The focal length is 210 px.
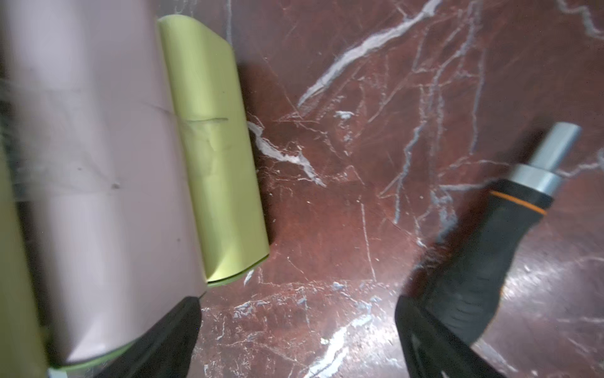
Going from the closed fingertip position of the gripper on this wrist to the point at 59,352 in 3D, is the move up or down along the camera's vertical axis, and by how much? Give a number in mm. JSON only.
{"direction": "down", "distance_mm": 19}

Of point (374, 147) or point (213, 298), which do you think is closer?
point (374, 147)

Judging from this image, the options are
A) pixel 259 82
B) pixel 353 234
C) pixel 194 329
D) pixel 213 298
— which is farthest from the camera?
pixel 213 298

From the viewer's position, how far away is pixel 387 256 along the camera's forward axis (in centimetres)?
17.0

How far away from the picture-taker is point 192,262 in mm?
147

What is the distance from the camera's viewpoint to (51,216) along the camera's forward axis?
0.092 m

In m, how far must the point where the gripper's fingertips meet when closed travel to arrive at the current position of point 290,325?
0.147

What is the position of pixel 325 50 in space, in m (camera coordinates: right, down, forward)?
(0.024, -0.109, 0.183)

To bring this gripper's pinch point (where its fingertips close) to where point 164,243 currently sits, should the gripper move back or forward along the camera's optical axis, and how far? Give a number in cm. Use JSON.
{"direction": "forward", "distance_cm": 3.5}

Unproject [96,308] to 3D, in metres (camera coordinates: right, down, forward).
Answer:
(-0.096, 0.055, 0.101)

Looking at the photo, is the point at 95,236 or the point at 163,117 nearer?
the point at 95,236

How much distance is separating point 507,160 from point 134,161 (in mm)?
225

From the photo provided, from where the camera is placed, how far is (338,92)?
18.0 centimetres

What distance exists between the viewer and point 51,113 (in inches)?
3.74

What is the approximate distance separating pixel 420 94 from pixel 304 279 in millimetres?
176

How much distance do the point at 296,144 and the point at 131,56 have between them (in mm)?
128

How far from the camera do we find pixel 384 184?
16.8 centimetres

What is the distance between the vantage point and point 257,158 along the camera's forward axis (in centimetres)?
22.4

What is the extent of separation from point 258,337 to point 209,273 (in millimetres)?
124

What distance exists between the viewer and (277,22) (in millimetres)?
203

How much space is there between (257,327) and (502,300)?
8.58 inches

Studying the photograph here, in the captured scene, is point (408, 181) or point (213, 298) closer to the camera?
point (408, 181)

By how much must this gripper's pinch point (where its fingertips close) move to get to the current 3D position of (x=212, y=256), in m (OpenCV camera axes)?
(-0.066, 0.000, 0.069)

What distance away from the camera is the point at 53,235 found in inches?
3.65

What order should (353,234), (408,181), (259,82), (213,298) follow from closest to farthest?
(408,181)
(353,234)
(259,82)
(213,298)

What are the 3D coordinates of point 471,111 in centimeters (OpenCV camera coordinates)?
(11.6, -4.6, 14.1)

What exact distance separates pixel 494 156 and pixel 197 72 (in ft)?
0.706
